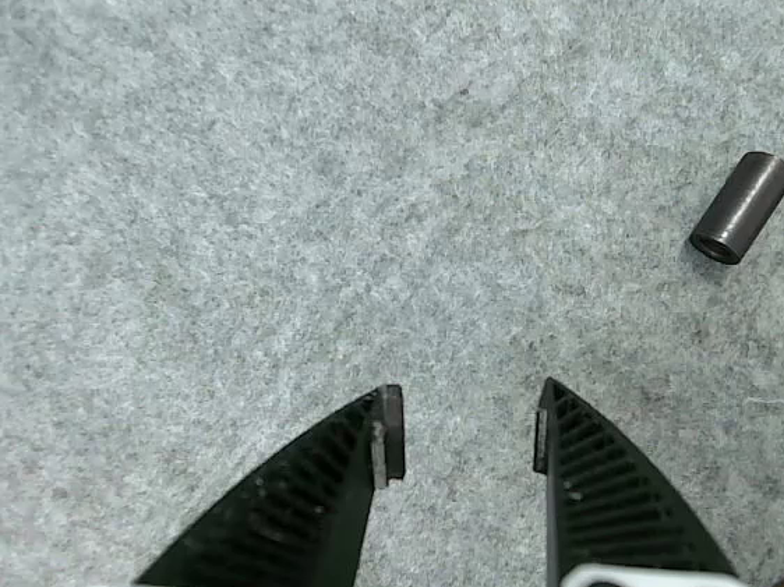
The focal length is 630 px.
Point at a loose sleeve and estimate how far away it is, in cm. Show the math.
Pixel: (742, 207)
Opposite edges: (719, 191), (766, 222)
Size in the image = √((766 − 719)² + (222 − 191)²) = 56 px
True size ≈ 1.6 cm
Distance from the camera = focal length × true size / size in the image = 630 × 1.6 / 56 = 18.0 cm
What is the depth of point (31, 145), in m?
0.174
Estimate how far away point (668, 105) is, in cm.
19.4
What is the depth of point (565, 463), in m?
0.106
